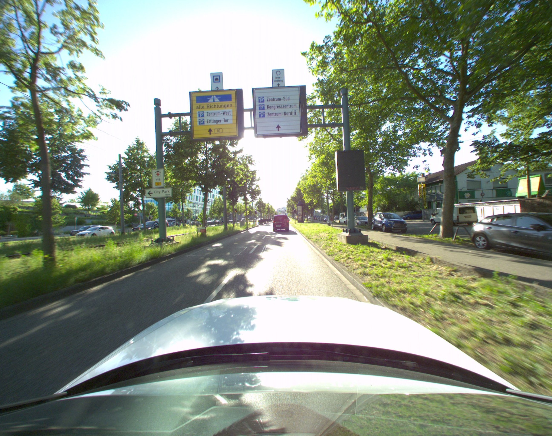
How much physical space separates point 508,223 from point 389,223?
954cm

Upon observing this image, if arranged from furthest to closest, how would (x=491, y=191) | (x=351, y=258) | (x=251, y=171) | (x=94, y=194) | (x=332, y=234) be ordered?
(x=94, y=194) > (x=491, y=191) > (x=251, y=171) > (x=332, y=234) > (x=351, y=258)

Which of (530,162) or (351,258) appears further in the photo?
(530,162)

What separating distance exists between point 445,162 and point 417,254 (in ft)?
23.7

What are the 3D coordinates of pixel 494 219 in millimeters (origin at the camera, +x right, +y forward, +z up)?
(7984, 7694, -113)

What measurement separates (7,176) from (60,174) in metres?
2.54

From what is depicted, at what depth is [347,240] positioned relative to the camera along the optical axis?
9.53m

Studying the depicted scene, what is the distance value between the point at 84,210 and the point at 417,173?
7531cm

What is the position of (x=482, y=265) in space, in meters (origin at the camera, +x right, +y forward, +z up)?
(4.75, 4.86, -1.13)

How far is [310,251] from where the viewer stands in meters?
8.89

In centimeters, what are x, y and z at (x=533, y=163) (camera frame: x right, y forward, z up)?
(2062, 1682, 426)

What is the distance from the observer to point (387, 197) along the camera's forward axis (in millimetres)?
43762

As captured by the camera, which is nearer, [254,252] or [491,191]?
[254,252]

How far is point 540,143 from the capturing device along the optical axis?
14.0 metres

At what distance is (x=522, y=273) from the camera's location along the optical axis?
4.20m

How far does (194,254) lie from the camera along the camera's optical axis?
8935 mm

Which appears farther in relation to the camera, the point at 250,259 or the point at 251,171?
the point at 251,171

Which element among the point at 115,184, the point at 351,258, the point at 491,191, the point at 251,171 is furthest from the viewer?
the point at 491,191

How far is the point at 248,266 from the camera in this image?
6578mm

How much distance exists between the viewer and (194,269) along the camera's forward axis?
6166 mm

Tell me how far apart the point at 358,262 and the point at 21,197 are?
60647mm

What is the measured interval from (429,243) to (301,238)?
7.30m

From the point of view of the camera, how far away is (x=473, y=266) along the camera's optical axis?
479cm
